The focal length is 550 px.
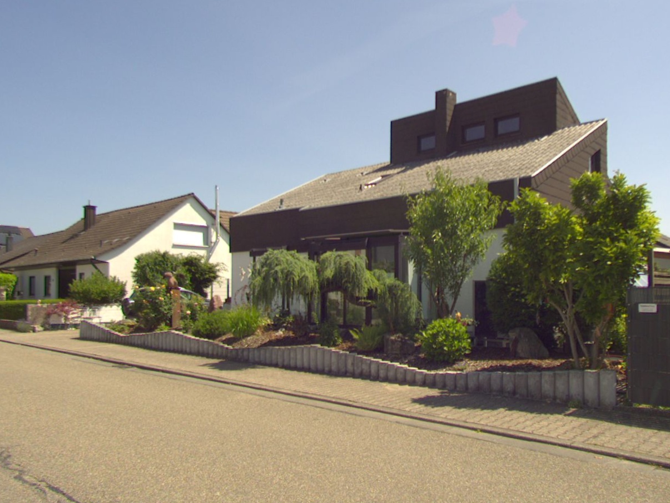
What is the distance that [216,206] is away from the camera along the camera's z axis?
32.7 meters

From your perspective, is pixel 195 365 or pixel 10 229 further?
pixel 10 229

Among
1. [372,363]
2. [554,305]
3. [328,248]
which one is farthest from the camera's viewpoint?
[328,248]

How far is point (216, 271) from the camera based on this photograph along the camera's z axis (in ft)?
88.6

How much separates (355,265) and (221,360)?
12.1 ft

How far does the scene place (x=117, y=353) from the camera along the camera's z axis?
1445 centimetres

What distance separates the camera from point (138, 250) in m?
29.8

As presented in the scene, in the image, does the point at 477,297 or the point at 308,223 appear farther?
the point at 308,223

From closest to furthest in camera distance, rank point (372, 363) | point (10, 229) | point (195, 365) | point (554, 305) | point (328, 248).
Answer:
point (554, 305) → point (372, 363) → point (195, 365) → point (328, 248) → point (10, 229)

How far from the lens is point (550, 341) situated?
10.0 metres

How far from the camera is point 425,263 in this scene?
11.6 meters

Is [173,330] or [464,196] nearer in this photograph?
[464,196]

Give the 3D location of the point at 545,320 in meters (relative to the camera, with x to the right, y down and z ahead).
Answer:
(3.71, 1.17, 9.53)

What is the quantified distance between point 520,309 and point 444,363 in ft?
5.43

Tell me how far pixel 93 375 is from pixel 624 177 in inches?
380

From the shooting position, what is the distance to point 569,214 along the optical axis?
25.5 ft

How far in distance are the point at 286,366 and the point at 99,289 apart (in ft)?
51.9

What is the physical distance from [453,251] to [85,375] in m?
7.30

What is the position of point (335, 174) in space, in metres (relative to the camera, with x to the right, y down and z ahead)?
(0.05, -3.36, 25.35)

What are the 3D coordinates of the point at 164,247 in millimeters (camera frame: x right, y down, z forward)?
(-9209, -181, 30806)

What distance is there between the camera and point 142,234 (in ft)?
98.1

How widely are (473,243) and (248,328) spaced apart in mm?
5951

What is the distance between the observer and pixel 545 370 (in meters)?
8.27
